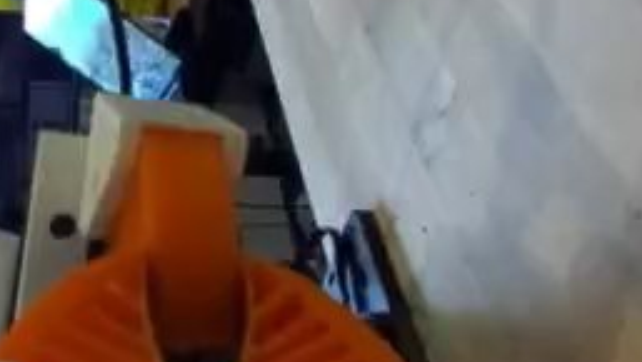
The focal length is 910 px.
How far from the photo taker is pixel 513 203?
0.388 m

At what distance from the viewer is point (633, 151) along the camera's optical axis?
320 mm

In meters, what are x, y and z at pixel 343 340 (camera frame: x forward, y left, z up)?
(0.153, -0.004, -0.027)

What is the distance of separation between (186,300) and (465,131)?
0.283m

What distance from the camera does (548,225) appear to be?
363 mm

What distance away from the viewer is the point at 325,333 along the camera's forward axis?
15.6cm

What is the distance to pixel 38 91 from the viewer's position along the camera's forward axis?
79.05 inches

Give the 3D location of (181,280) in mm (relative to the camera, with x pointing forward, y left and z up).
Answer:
(168, 26, -19)

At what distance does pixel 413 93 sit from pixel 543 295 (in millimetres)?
163

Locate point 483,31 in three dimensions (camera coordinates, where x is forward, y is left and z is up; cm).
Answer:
(42.6, -7.0, 6.6)

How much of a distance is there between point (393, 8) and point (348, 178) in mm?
105

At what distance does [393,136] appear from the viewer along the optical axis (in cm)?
51.3

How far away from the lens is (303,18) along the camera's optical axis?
69.4 centimetres

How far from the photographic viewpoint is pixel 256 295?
0.541 feet

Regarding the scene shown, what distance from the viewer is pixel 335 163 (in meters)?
0.592

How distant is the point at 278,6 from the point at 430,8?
29.6 cm
